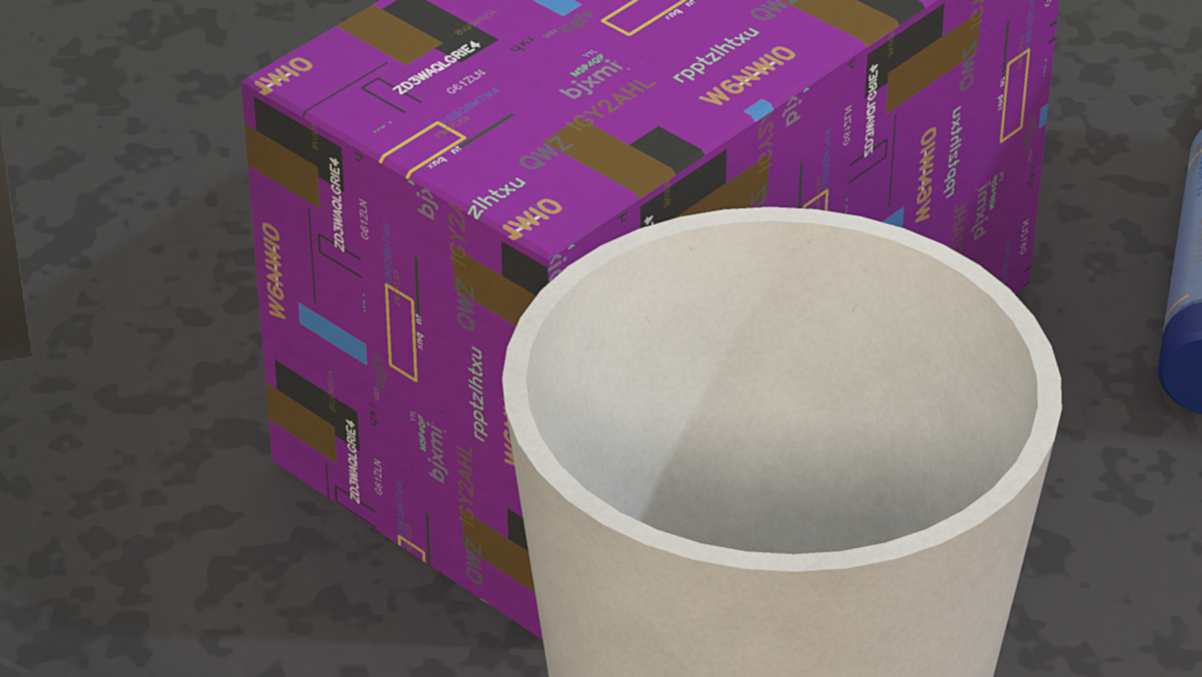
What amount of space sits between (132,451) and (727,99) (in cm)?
12.8

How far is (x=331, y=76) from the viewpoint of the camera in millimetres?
531

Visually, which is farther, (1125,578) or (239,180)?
(239,180)

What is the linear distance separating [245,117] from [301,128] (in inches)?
0.54

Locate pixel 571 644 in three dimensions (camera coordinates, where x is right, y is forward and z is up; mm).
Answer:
(-4, 446, -40)

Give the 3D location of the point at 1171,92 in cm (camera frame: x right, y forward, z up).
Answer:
(11.1, 66.5, 4.8)

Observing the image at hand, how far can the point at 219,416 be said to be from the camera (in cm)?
59.1

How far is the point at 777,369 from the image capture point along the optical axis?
47.9 cm

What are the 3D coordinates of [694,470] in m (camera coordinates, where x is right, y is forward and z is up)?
(0.013, 0.487, -0.019)

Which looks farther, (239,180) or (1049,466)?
(239,180)

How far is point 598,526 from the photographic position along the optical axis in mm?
420

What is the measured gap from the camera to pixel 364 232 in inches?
20.75

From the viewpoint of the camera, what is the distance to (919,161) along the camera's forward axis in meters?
0.57

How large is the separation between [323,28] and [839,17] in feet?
0.55

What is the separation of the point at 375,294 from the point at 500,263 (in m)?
0.04

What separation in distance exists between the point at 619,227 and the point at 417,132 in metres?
0.04

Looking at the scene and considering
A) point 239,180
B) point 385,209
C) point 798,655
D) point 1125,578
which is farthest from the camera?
point 239,180

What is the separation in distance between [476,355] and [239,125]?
0.15 metres

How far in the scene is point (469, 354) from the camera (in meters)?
0.52

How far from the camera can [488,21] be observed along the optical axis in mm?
542

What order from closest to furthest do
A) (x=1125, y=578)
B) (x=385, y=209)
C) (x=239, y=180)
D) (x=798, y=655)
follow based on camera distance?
1. (x=798, y=655)
2. (x=385, y=209)
3. (x=1125, y=578)
4. (x=239, y=180)

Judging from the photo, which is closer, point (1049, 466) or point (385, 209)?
point (385, 209)

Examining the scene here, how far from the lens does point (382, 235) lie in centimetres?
52.4
